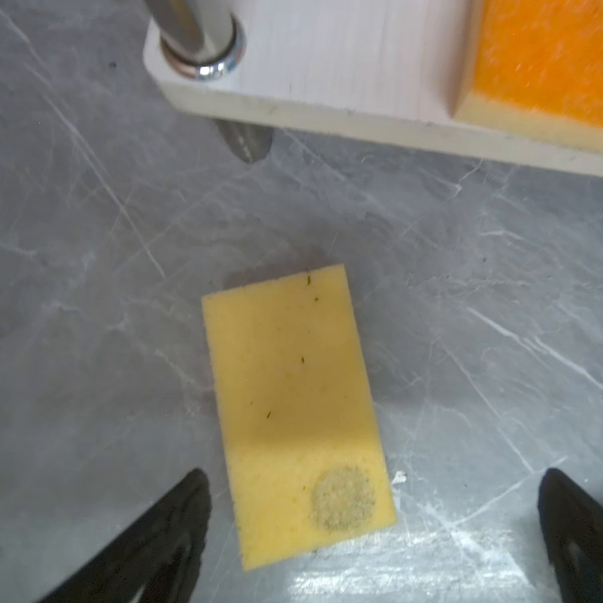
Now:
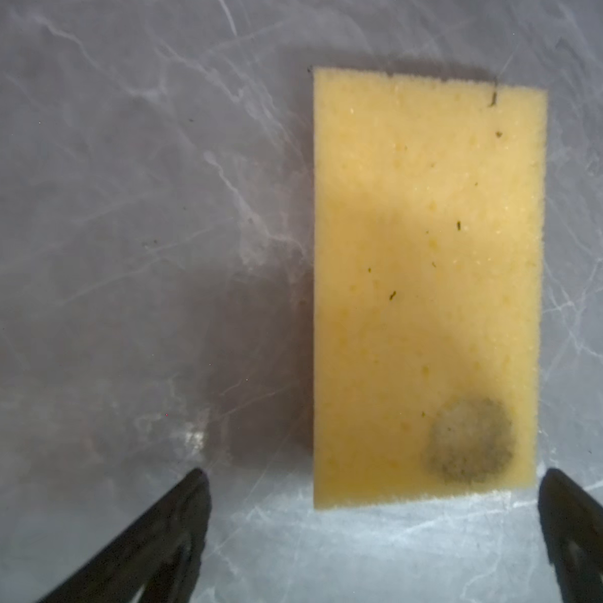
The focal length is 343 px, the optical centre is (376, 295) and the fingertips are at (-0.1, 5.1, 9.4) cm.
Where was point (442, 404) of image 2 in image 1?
[316, 478]
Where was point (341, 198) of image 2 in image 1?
[227, 364]
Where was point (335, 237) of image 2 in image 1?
[226, 389]
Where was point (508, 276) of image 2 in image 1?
[343, 382]
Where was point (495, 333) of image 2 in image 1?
[342, 421]
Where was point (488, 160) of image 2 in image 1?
[313, 315]
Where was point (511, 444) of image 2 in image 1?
[372, 495]
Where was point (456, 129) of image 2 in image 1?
[289, 304]
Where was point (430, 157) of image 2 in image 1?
[276, 324]
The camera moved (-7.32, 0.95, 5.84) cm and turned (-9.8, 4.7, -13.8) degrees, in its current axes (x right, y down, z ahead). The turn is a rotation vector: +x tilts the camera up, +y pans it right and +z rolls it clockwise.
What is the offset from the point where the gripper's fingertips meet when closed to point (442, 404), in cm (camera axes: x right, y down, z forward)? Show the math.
Match in image 1: (316, 478)
Lens distortion: small
Corrected for the turn = (316, 478) rotated by (9.8, -4.7, 13.8) degrees = (258, 390)
Shift in x = 258 - 442 = -184 px
Pixels from centre = 258 - 376 = -118 px
Depth = (focal length * move right - pixels from centre * move ahead) / shift = (343 * (-7.32) - (-118) * 5.84) / (-184) = (-2510.76 - (-689.12)) / (-184) = -1821.64 / (-184) = 9.9 cm
Right of the camera = (x - centre x) * depth / focal length = (442 - 376) * 9.9 / 343 = 1.9 cm
Down from the camera = (y - centre y) * depth / focal length = (404 - 295) * 9.9 / 343 = 3.1 cm
Offset = (right, down, depth) - fingertips = (1.9, 3.1, 9.9) - (-0.1, 5.1, 9.4) = (2.0, -2.0, 0.5) cm
Between the fingers? maybe
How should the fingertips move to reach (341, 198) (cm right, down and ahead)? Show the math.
Match in image 1: (227, 364)
Lens distortion: small
Corrected for the turn = (227, 364) rotated by (9.8, -4.7, 13.8) degrees = (189, 265)
Shift in x = 189 - 341 = -152 px
Pixels from centre = 189 - 376 = -187 px
Depth = (focal length * move right - pixels from centre * move ahead) / shift = (343 * (-7.32) - (-187) * 5.84) / (-152) = (-2510.76 - (-1092.08)) / (-152) = -1418.68 / (-152) = 9.3 cm
Right of the camera = (x - centre x) * depth / focal length = (341 - 376) * 9.3 / 343 = -0.9 cm
Down from the camera = (y - centre y) * depth / focal length = (198 - 295) * 9.3 / 343 = -2.6 cm
Offset = (right, down, depth) - fingertips = (-0.9, -2.6, 9.3) - (-0.1, 5.1, 9.4) = (-0.8, -7.7, -0.1) cm
Between the fingers? no
